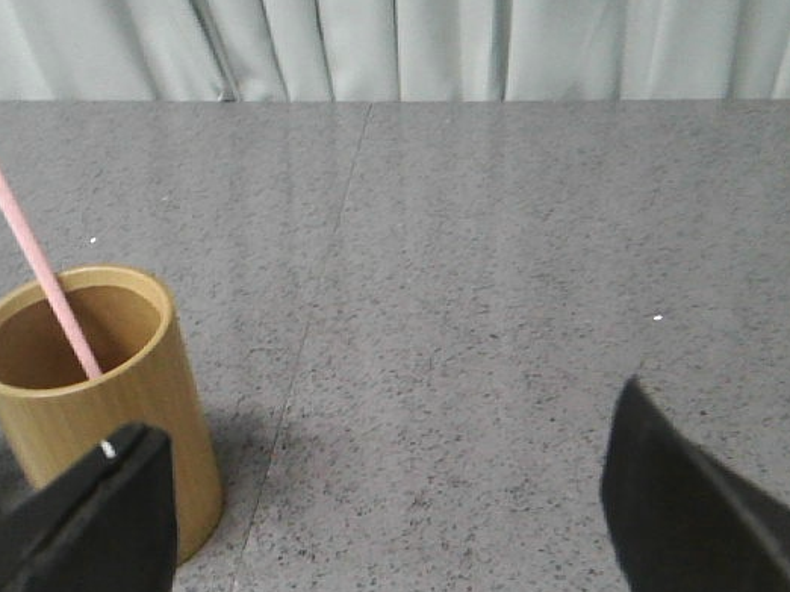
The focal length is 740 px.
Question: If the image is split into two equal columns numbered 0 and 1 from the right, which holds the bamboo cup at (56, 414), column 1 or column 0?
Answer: column 1

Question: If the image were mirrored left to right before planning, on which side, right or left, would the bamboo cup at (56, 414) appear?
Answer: right

